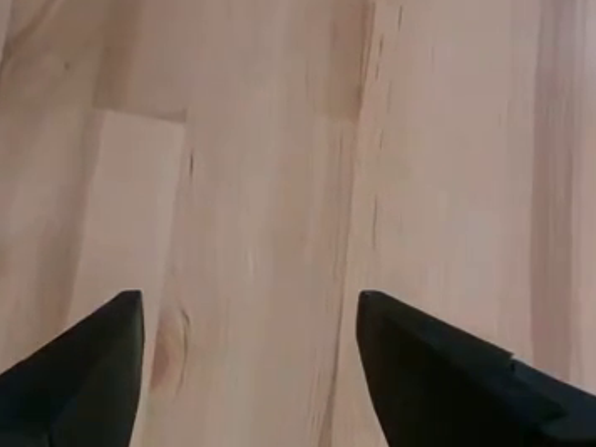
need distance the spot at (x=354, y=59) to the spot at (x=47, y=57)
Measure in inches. 6.4 inches
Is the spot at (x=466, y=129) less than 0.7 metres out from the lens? yes
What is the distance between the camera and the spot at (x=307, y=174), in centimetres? 28.5 centimetres
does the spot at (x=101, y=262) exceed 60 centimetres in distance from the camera no
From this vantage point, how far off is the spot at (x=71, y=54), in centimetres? 24.8 centimetres
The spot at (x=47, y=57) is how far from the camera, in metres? 0.244 metres
